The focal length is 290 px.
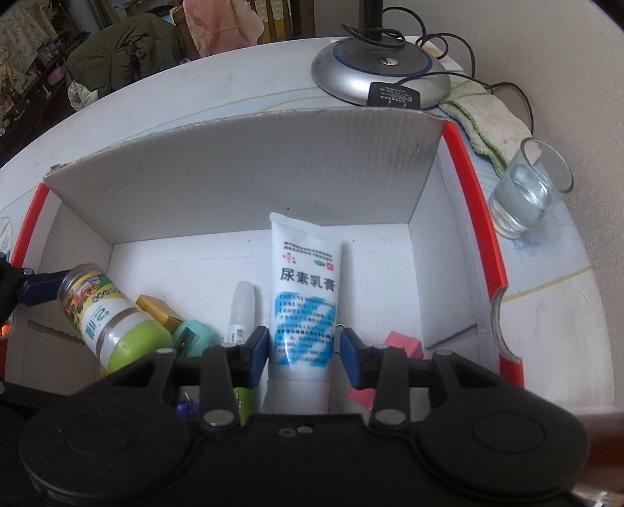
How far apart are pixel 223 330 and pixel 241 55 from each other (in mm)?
420

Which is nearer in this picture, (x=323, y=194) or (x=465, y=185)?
(x=465, y=185)

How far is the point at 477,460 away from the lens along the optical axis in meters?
0.04

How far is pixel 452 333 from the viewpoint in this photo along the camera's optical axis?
0.14 metres

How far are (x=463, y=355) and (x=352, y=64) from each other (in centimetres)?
32.4

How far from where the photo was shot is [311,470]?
4.3cm

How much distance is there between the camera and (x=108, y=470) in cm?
3.3

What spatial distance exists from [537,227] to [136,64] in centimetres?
136.0

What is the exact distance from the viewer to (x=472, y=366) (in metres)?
0.08

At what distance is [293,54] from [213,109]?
0.16 metres

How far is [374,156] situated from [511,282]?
0.16 meters

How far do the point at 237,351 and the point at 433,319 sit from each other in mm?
129

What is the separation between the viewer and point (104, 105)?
37.0 centimetres

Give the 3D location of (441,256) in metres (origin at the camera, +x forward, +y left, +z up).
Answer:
(0.159, -0.079, 0.006)

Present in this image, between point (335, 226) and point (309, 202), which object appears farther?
point (335, 226)

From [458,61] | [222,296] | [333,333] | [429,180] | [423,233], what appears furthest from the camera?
[458,61]

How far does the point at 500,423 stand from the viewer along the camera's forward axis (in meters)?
0.05

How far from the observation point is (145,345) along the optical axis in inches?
5.40

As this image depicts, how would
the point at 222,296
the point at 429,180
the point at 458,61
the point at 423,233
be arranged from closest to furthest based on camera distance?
the point at 429,180 → the point at 423,233 → the point at 222,296 → the point at 458,61

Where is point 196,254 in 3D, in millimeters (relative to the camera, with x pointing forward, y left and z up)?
(231, 92, 10)

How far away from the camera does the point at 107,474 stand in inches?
1.27

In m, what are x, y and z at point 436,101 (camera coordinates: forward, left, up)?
(0.277, -0.153, 0.194)

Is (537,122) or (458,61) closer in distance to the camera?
(537,122)
